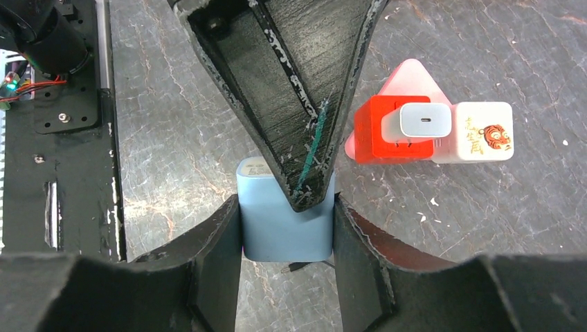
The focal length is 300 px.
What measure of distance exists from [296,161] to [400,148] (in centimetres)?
18.9

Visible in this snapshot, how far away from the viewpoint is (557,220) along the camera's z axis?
1.163 feet

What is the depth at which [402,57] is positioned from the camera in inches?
16.05

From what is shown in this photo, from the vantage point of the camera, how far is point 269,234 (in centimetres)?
12.7

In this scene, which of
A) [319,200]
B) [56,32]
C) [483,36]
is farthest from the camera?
[483,36]

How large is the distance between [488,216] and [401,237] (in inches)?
4.36

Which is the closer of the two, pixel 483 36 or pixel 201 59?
pixel 201 59

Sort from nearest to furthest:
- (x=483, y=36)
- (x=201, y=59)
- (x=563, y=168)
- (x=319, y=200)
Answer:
(x=201, y=59)
(x=319, y=200)
(x=563, y=168)
(x=483, y=36)

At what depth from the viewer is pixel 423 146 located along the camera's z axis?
0.28 metres

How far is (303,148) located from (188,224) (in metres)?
0.26

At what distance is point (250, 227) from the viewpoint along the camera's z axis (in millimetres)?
126

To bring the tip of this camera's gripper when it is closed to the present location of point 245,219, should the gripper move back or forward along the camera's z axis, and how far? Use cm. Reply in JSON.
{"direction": "back", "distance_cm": 2.4}

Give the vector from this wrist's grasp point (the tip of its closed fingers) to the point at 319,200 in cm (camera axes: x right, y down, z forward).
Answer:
(1.2, -0.4, -3.2)

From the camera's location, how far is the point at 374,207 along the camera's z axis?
1.136ft

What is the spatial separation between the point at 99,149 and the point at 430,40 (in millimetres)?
453

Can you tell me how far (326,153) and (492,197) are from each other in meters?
0.34

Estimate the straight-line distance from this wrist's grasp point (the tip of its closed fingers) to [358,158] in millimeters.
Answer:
186

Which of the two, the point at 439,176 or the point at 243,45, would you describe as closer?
the point at 243,45

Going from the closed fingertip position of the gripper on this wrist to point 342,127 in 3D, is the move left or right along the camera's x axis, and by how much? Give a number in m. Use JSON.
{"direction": "right", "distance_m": 0.020}

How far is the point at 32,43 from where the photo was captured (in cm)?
29.9

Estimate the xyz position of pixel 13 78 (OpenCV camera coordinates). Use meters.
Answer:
(-0.332, -0.105, 0.354)

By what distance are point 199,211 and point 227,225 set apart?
24.7 cm

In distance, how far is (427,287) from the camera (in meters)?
0.05

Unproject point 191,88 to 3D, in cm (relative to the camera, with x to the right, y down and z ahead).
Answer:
(-12.7, -9.8, 37.6)

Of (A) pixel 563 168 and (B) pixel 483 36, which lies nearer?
(A) pixel 563 168

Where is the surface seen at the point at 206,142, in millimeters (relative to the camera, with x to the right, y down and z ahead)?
(-102, -30, 357)

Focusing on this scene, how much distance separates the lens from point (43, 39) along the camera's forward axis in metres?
0.31
